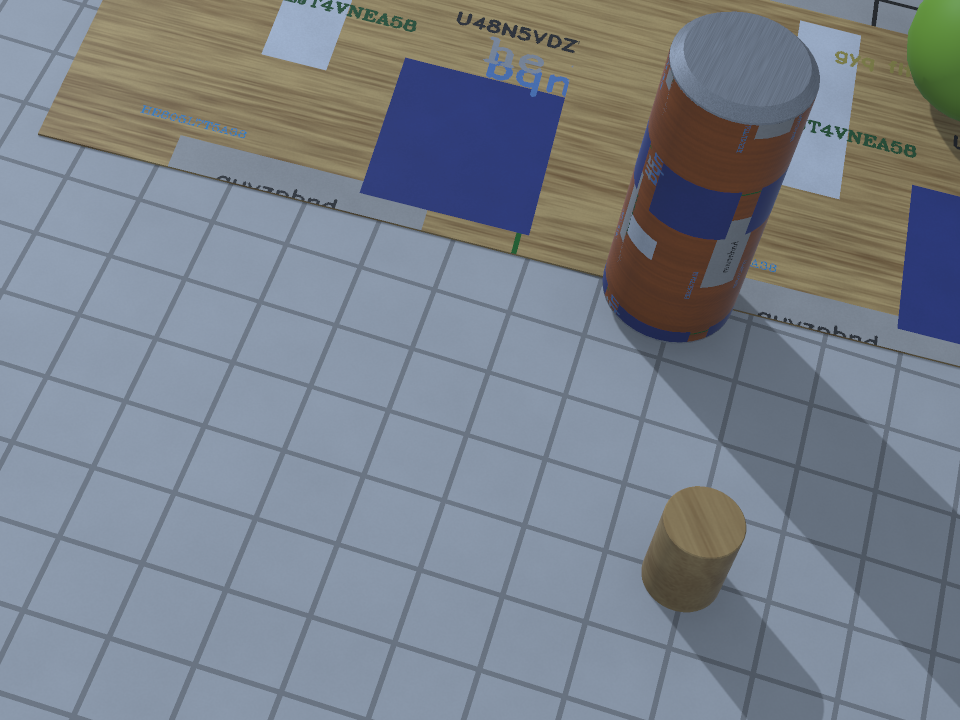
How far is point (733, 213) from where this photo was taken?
27.32 inches

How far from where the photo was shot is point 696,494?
676 millimetres

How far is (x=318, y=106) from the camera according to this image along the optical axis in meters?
0.810

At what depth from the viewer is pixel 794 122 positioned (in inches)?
26.11

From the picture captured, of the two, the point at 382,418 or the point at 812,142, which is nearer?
the point at 382,418

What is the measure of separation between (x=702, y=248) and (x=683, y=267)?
0.043 feet

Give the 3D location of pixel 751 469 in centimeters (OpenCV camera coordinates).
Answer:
(10.2, 4.1, 73.2)

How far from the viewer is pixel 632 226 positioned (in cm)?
72.4

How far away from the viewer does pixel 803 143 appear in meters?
0.835

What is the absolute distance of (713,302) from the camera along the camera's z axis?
0.739 metres

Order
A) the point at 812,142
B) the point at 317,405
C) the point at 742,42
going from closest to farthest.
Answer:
the point at 742,42 < the point at 317,405 < the point at 812,142

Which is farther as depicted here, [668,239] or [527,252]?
[527,252]

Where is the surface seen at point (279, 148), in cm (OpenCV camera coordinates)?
(-8.2, -8.6, 79.3)

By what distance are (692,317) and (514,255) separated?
0.263 ft

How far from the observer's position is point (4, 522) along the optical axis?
67.7cm

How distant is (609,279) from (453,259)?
6.3 cm
